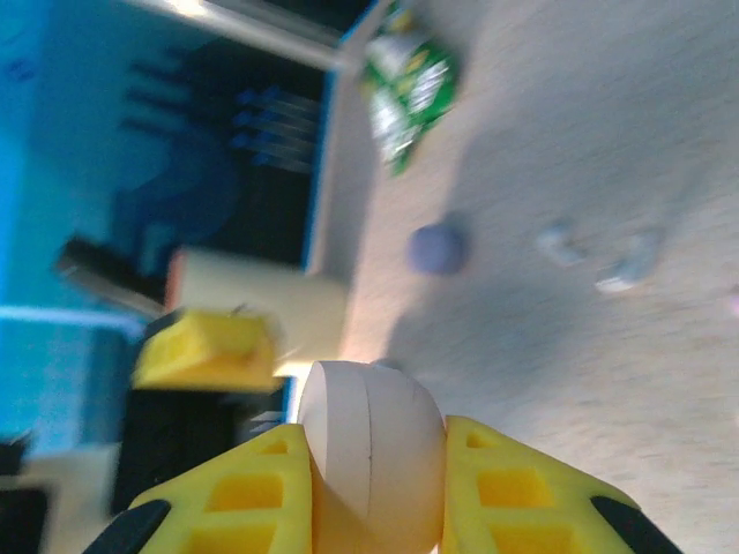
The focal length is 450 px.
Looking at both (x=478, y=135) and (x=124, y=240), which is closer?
(x=478, y=135)

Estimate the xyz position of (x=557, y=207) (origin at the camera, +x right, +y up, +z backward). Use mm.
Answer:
(118, 47, -285)

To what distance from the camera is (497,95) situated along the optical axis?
354 mm

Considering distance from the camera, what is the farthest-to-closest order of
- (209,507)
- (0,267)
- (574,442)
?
1. (0,267)
2. (574,442)
3. (209,507)

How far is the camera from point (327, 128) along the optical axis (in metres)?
0.747

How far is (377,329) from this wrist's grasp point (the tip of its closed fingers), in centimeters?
39.3

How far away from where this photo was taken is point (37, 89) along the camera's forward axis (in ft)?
2.038

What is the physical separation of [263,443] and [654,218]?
0.746 ft

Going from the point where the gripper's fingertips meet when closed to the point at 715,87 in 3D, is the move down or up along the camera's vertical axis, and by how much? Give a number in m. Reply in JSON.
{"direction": "up", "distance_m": 0.126}

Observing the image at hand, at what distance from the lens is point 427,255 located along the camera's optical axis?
366 millimetres

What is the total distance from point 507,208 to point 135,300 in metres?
0.421

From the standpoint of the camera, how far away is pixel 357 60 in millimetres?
659

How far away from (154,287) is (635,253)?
48.4 cm

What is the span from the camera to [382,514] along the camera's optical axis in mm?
73

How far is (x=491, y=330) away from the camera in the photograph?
0.326 m

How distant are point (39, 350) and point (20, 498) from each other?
22.41 inches

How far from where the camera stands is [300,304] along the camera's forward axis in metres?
0.529

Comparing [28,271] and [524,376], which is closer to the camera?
[524,376]

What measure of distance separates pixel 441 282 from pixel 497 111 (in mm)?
144

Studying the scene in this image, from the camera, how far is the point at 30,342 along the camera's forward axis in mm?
618

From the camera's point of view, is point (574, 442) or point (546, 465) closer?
point (546, 465)

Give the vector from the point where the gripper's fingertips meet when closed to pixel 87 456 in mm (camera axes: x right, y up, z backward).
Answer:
(-126, -42, -103)

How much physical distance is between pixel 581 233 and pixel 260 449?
244 mm

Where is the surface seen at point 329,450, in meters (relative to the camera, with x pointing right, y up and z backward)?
(-0.007, -0.028, -0.074)

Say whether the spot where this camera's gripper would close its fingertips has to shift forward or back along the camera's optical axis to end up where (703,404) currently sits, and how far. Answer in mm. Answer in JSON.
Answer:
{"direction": "forward", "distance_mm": 103}

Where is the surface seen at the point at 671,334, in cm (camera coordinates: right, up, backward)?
(14.2, -2.5, -21.2)

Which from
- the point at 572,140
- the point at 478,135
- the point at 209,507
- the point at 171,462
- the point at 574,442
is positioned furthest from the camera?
the point at 478,135
